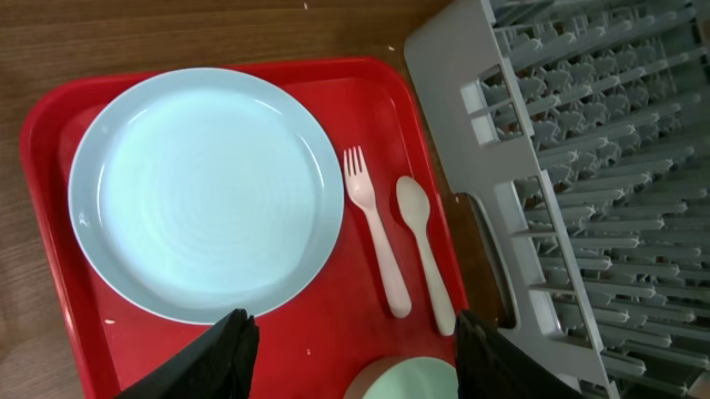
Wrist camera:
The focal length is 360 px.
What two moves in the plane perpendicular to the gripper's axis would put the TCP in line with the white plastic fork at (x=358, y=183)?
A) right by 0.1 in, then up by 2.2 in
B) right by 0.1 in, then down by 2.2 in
B

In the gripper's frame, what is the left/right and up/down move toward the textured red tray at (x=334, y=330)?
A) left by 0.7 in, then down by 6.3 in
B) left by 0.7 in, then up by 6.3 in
A

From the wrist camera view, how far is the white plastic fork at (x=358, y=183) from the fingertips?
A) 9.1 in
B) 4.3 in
A

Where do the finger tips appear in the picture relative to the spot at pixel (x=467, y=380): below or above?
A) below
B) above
B

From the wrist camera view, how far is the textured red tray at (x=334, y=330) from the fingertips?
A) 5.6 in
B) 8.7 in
B

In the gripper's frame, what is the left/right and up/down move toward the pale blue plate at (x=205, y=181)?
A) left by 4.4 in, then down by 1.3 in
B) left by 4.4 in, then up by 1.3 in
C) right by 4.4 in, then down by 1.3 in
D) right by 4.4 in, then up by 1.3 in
A

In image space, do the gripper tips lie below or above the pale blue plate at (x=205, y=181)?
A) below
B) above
A

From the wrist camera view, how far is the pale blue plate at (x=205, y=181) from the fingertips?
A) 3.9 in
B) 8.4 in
B

